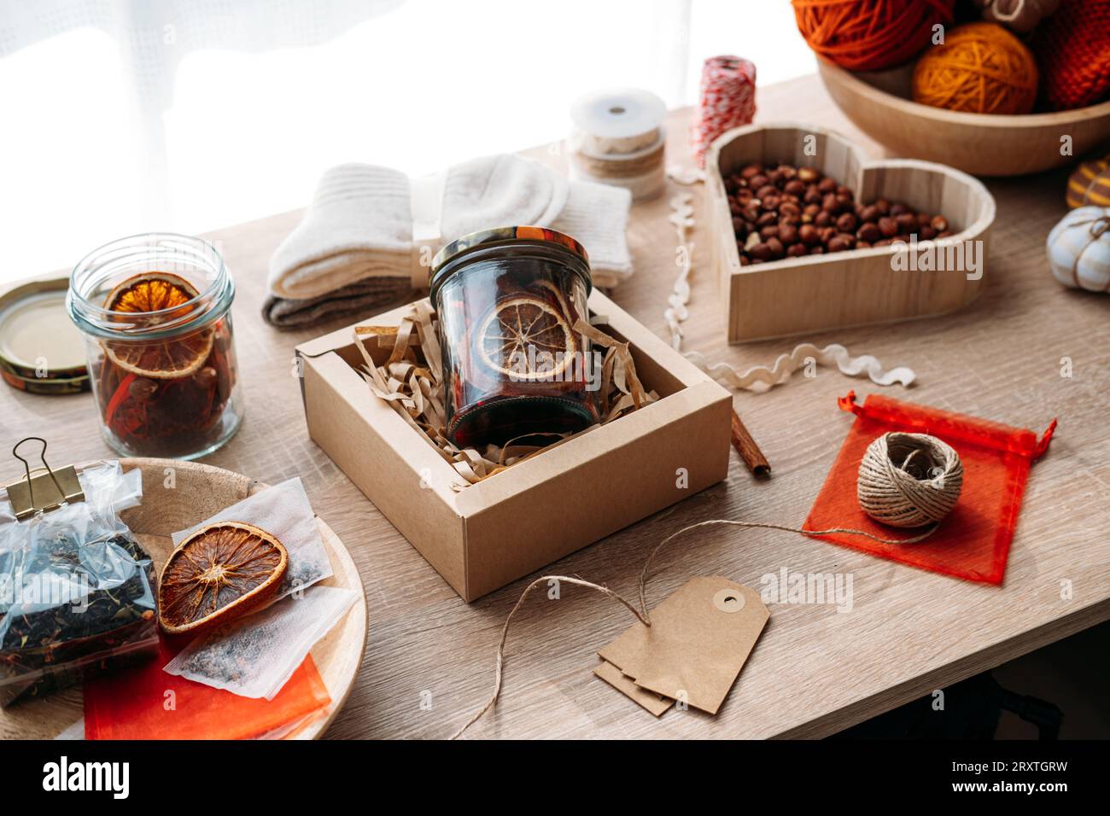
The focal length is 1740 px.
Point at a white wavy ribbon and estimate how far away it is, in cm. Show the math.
Pixel: (785, 360)
Endpoints: (669, 220), (907, 384)
Size in the image = sqrt((907 - 669)**2 + (384 - 220)**2) = 289 px
Real size ~ 17.3 cm
Distance from the camera = focal length * real size / size in the image = 1740 * 17.3 / 289 = 104.2 cm
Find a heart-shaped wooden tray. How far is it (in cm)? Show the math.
Pixel: (846, 270)
Endpoints: (713, 235), (988, 246)
Size in the image = sqrt((988 - 713)**2 + (246 - 235)**2) = 275 px
Real size ~ 16.9 cm
Distance from the camera = focal length * real size / size in the image = 1740 * 16.9 / 275 = 106.9 cm
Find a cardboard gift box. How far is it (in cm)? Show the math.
Pixel: (529, 486)
Endpoints: (336, 463), (726, 460)
Size in the image = sqrt((726 - 336)**2 + (463 - 460)**2) = 390 px
Real size ~ 20.3 cm
Distance from the camera = focal length * real size / size in the image = 1740 * 20.3 / 390 = 90.6 cm
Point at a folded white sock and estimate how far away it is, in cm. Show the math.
Pixel: (470, 202)
Endpoints: (280, 246), (629, 202)
Size in the image = sqrt((629 - 280)**2 + (246 - 202)**2) = 352 px
Real size ~ 21.9 cm
Distance from the camera = focal length * real size / size in the image = 1740 * 21.9 / 352 = 108.3 cm
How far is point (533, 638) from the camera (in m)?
0.876
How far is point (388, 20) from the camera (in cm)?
136.4
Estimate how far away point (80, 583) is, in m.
0.817
